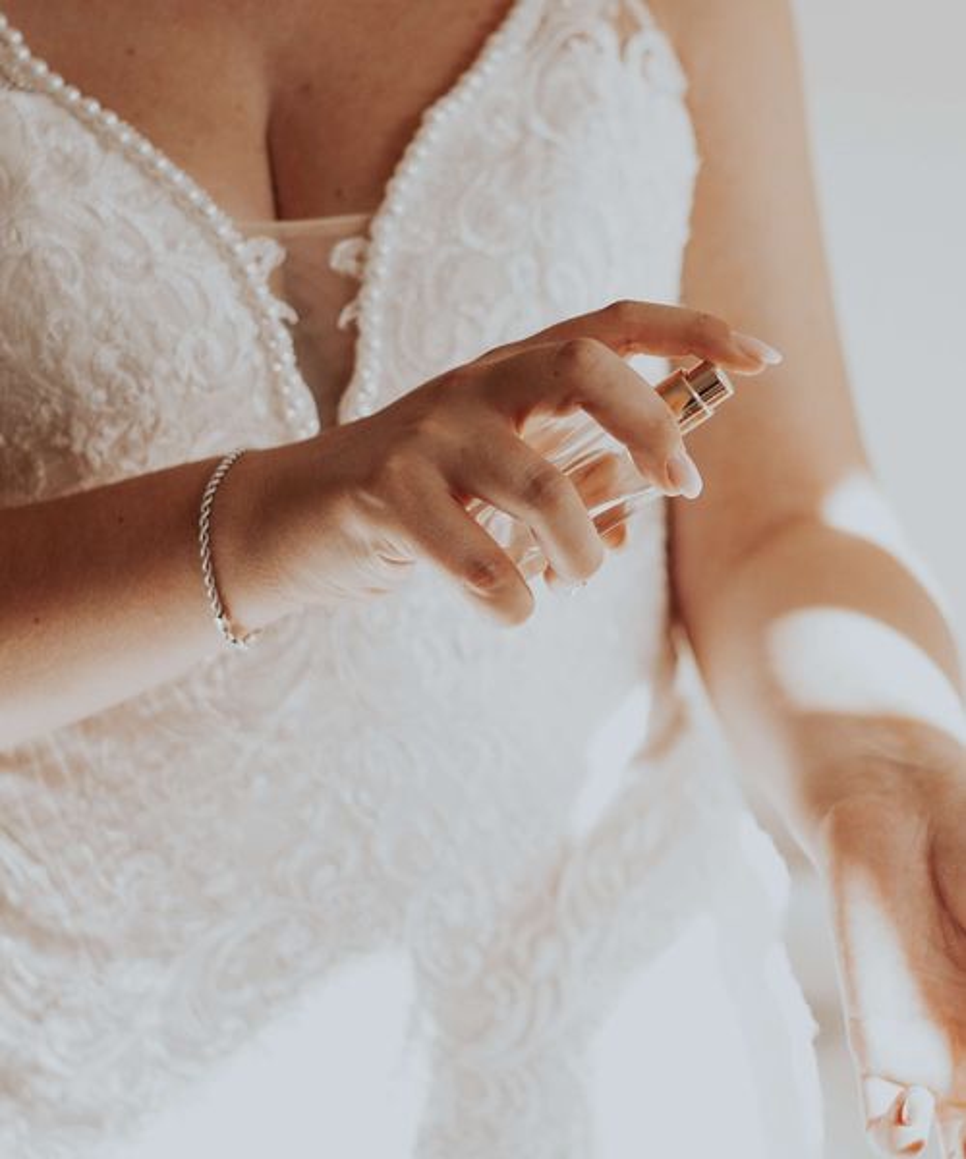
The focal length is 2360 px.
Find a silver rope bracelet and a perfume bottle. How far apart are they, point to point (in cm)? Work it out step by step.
Silver rope bracelet: pixel (207, 553), depth ≈ 76.7 cm
Perfume bottle: pixel (590, 451), depth ≈ 73.2 cm
Offset across the image ≈ 12.7 cm
Depth offset = 76.7 - 73.2 = 3.5 cm
Straight-line distance = √(offset across the image² + depth offset²) = √(12.7² + 3.5²) = 13.2 cm
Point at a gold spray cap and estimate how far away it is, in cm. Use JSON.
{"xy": [696, 393], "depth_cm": 70.9}
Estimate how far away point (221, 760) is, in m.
0.90
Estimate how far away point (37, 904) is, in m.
0.90
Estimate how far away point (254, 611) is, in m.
0.77
